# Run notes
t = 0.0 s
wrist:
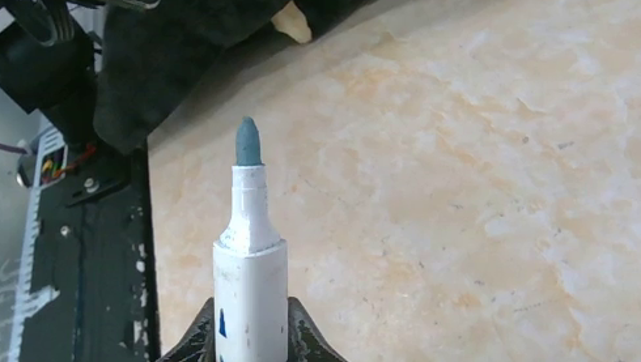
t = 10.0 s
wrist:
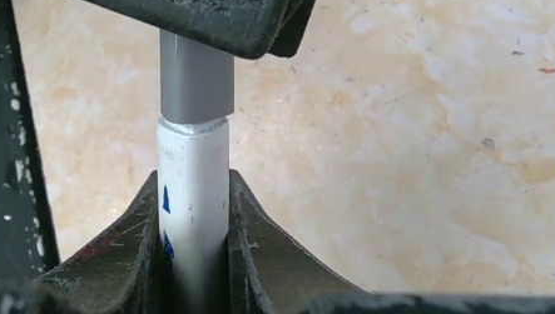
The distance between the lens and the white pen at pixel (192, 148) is 8.7 centimetres.
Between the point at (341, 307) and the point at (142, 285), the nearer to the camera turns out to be the point at (341, 307).
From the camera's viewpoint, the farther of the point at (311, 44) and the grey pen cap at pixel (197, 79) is the point at (311, 44).
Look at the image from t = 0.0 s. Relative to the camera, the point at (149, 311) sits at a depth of 41.7 centimetres.
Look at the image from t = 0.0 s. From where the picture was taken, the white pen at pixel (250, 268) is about 8.5 centimetres away.
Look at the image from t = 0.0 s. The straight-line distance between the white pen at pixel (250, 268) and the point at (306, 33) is 48.9 centimetres.
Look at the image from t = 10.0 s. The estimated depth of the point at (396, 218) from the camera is 30.3 centimetres.
